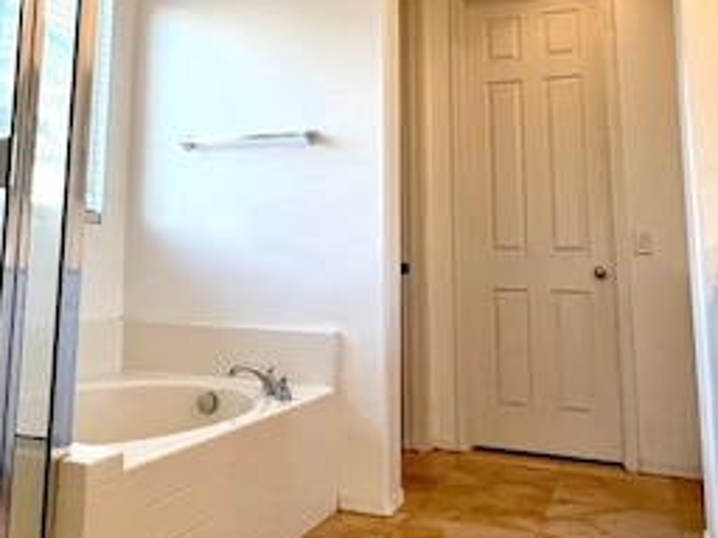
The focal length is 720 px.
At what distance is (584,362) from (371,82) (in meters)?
1.76

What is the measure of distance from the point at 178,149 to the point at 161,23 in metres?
0.59

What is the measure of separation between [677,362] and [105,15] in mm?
2937

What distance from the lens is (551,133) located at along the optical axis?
3.65 m

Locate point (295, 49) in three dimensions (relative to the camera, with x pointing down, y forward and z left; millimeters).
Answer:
(-906, 2807, 262)

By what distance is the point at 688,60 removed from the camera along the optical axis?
2.41m

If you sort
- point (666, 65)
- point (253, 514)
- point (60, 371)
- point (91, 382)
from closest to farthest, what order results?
point (60, 371) < point (253, 514) < point (91, 382) < point (666, 65)

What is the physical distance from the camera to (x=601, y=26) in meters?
3.51

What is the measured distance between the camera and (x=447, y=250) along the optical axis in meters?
3.74

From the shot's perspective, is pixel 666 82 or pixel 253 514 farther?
pixel 666 82

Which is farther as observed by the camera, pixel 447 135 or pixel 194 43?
pixel 447 135

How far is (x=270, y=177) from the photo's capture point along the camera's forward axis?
284 cm

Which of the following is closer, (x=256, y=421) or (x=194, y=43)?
(x=256, y=421)

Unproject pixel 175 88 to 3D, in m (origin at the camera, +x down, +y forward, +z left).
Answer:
(-0.80, 2.99, 0.81)

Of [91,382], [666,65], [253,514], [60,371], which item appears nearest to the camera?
[60,371]

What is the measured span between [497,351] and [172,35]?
2.19 m

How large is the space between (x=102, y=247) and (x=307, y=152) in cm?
96

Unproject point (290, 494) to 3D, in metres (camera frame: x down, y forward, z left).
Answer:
(0.69, 2.44, 0.24)

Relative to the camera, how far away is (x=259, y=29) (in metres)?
2.86

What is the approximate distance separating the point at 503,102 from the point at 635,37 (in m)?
0.67

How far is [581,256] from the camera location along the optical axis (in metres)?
3.62

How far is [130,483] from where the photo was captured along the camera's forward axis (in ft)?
5.41

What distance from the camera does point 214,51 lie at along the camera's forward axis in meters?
2.92
